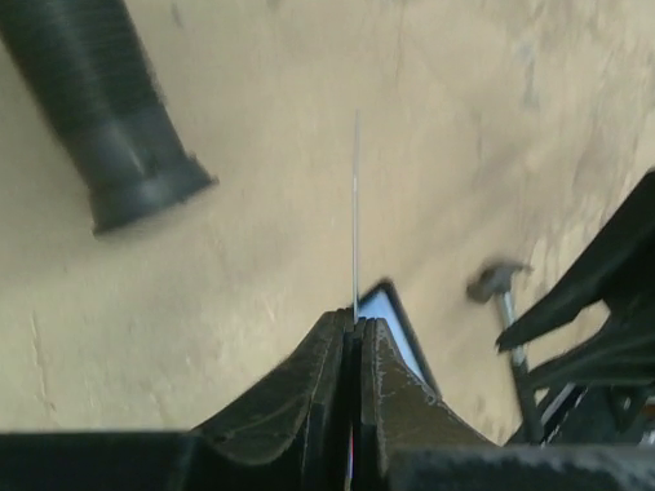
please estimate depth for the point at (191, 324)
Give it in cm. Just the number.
28.0
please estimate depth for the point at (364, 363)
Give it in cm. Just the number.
10.5
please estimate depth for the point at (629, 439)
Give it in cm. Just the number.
57.8
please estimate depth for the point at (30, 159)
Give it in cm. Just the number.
23.7
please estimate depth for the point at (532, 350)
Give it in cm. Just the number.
46.7
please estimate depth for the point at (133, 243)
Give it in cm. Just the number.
26.2
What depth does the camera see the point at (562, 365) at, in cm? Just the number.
26.8
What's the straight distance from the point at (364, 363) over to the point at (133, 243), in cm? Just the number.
18.5
